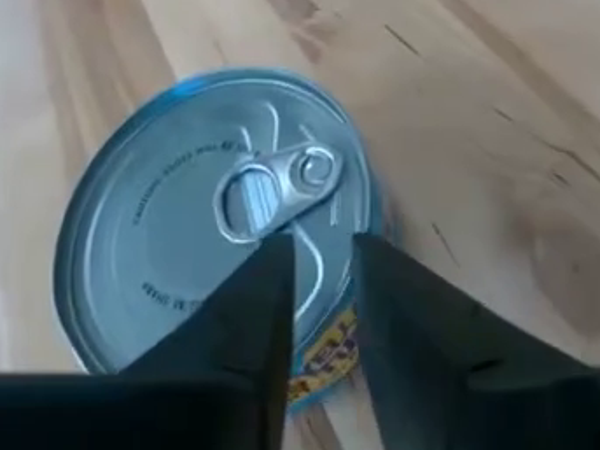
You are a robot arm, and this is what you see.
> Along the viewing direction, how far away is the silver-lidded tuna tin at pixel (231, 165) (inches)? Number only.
5.9
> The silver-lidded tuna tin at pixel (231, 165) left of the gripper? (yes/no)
yes
